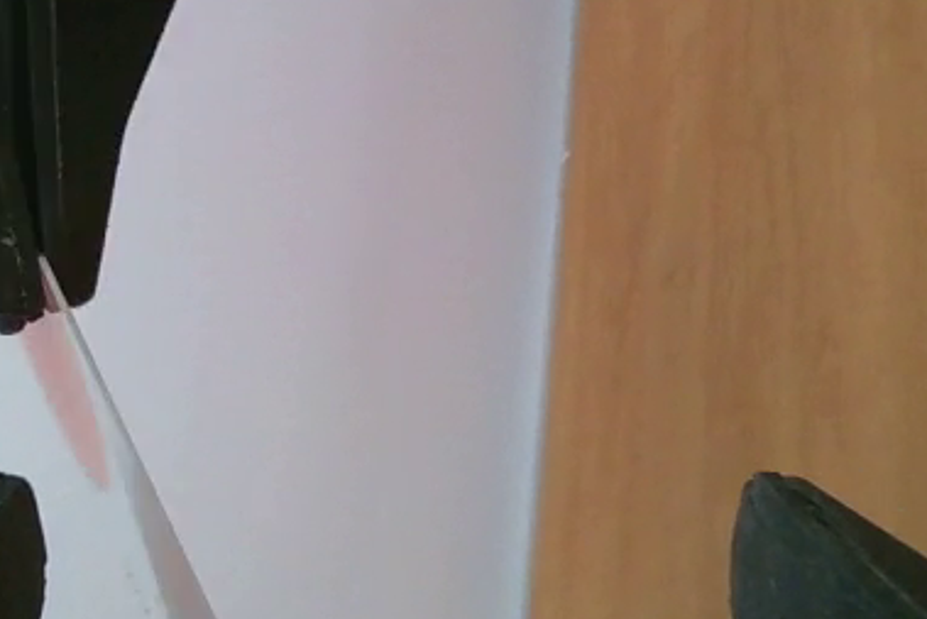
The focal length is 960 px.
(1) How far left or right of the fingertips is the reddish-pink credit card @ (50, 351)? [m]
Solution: 0.044 metres to the left
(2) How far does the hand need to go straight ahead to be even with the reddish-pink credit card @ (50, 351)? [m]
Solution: roughly 0.030 metres
